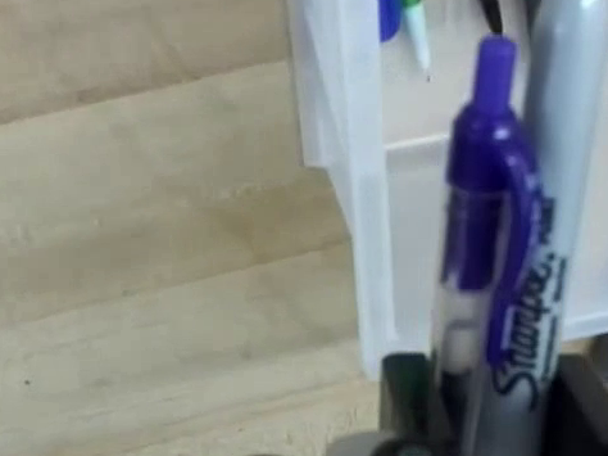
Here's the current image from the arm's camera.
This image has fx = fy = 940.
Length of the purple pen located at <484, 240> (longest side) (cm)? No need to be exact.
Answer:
5 cm
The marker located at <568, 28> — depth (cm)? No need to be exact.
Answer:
13 cm
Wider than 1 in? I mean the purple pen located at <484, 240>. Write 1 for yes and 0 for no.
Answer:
0
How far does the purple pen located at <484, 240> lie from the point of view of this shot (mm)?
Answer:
144 mm
